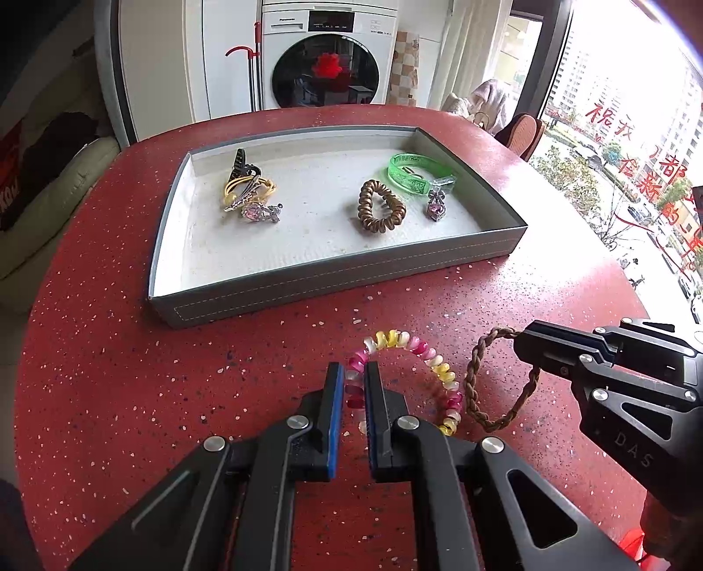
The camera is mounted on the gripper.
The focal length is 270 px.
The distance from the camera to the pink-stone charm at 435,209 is 22.8 centimeters.
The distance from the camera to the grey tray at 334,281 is 16.8 centimeters.
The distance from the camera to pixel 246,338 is 15.6 centimeters.
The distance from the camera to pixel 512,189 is 30.7 centimeters.
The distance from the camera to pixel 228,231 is 20.2 centimeters.
